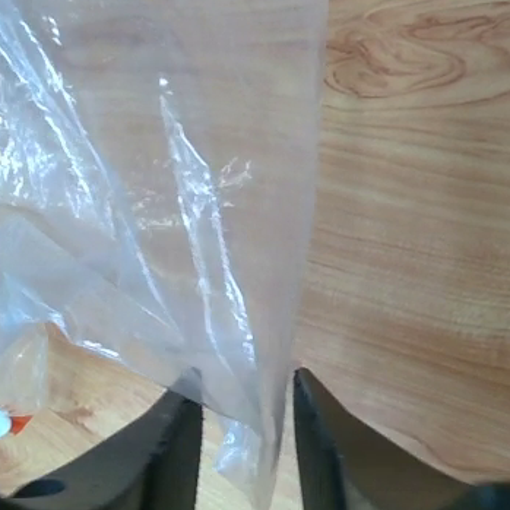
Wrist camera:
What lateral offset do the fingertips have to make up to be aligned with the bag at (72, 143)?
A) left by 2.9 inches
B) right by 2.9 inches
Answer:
A) left by 2.9 inches
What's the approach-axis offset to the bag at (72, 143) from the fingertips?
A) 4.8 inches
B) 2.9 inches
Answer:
A) 4.8 inches
